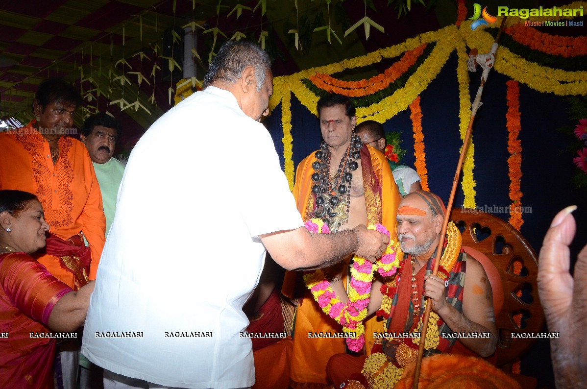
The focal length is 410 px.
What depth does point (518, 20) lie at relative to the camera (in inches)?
139

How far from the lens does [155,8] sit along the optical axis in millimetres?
5324

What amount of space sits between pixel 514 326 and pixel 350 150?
5.92 ft

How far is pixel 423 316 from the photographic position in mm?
2281

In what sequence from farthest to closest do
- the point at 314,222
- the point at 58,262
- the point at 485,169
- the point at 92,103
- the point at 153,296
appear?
the point at 92,103 > the point at 485,169 > the point at 58,262 > the point at 314,222 > the point at 153,296

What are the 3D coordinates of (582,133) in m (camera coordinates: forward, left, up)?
(3.22, -2.25, 0.47)

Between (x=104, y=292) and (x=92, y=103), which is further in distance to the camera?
(x=92, y=103)

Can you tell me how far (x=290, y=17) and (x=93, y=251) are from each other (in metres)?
3.42

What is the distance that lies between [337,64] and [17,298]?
390cm

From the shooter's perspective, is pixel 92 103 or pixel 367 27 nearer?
pixel 367 27

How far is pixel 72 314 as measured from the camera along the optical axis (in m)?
1.96

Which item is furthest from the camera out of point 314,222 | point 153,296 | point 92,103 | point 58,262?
point 92,103

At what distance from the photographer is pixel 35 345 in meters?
2.24

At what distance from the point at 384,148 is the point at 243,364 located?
11.0ft

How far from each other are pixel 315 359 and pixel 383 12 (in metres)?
3.48

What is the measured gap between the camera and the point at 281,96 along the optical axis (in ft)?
18.0

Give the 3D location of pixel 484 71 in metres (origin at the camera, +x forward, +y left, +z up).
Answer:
(2.03, -0.94, 0.60)

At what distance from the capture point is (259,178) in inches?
52.1

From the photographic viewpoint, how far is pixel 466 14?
3.88m

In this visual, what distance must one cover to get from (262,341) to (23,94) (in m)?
8.75

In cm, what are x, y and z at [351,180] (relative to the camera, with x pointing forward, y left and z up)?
(346, -48, 12)

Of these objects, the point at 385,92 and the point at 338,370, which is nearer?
the point at 338,370

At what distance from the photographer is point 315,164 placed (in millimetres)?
3662
